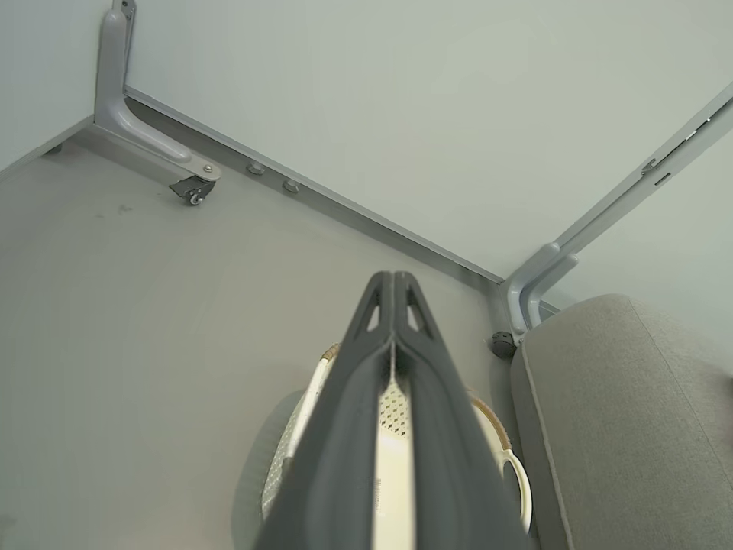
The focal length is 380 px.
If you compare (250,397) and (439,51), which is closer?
(250,397)

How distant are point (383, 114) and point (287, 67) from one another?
184 millimetres

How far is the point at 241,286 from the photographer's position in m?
0.63

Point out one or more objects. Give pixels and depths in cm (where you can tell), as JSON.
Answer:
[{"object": "basket", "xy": [496, 435]}, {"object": "seat", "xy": [618, 428], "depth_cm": 49.1}]

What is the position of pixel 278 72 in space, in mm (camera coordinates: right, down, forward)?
(-153, -353, 642)

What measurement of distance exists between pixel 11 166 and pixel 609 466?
863 mm

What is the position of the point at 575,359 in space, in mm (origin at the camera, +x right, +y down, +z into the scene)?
(344, 139, 602)

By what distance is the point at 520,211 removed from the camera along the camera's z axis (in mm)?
802

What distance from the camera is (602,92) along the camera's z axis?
62.4 cm

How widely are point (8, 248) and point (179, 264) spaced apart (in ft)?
0.68

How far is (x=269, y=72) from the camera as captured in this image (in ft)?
2.11

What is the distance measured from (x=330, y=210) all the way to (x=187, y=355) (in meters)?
0.49

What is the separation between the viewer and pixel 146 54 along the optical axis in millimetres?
634

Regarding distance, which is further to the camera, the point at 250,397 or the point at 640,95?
the point at 640,95

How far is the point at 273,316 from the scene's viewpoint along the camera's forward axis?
621 millimetres

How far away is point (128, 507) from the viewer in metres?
0.39

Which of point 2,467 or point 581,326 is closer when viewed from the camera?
point 2,467

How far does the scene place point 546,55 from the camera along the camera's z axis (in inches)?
23.35
